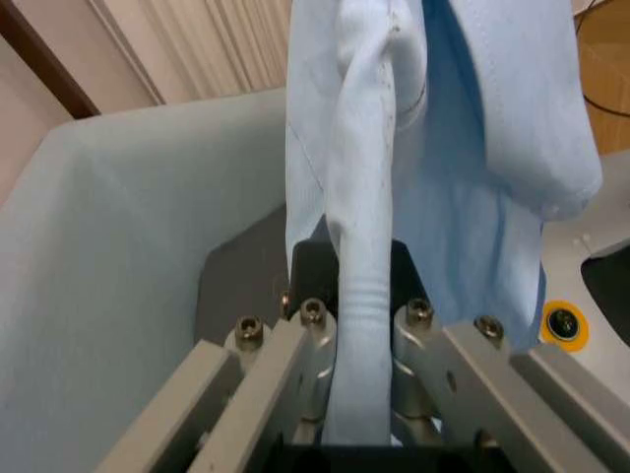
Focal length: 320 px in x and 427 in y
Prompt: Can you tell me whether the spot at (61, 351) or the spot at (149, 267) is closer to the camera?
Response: the spot at (61, 351)

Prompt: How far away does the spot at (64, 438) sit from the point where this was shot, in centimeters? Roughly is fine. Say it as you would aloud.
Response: forty-seven centimetres

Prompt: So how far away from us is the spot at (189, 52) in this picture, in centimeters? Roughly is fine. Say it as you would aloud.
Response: one hundred nine centimetres

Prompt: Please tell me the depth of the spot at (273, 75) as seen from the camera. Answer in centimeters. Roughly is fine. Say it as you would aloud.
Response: one hundred twenty-three centimetres

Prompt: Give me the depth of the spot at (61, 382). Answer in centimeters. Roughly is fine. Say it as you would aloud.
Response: forty-nine centimetres

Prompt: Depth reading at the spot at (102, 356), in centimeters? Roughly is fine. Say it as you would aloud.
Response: fifty-seven centimetres

